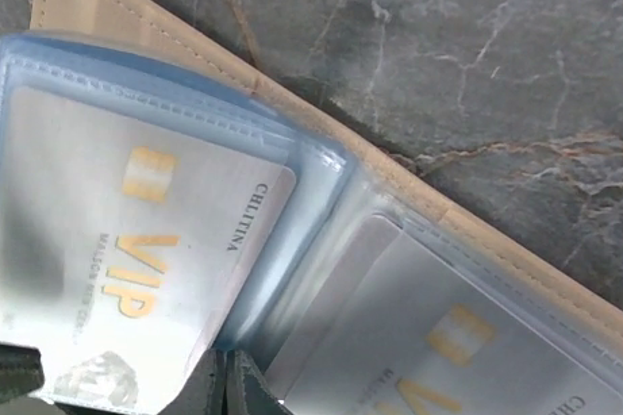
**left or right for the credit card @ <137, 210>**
Left.

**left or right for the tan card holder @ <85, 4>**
Left.

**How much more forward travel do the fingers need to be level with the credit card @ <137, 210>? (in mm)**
8 millimeters.

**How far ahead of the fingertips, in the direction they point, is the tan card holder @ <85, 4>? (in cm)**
5.1 centimeters.

